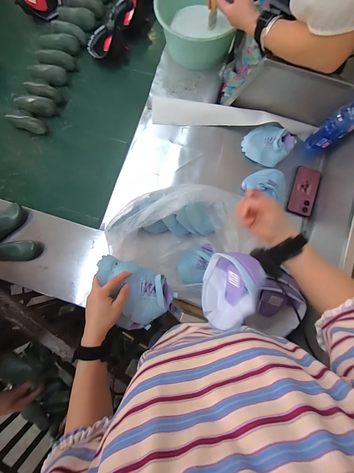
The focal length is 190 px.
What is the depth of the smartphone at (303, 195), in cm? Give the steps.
Edge pixels: (311, 168), (299, 215)
Actual span parallel to the image plane ≈ 16.0 cm
Apparent span = √((311 − 299)² + (215 − 168)²) = 49 px
Depth = focal length × actual span ÷ apparent span = 190 × 16.0 ÷ 49 = 62.0 cm
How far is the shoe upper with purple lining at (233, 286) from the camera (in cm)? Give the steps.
Edge pixels: (231, 252), (231, 328)
Actual span parallel to the image plane ≈ 14.9 cm
Apparent span = 328 − 252 = 76 px
Depth = focal length × actual span ÷ apparent span = 190 × 14.9 ÷ 76 = 37.2 cm
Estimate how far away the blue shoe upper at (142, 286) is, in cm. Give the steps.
Edge pixels: (100, 286), (168, 286)
Actual span parallel to the image plane ≈ 16.0 cm
Apparent span = 168 − 100 = 68 px
Depth = focal length × actual span ÷ apparent span = 190 × 16.0 ÷ 68 = 44.7 cm
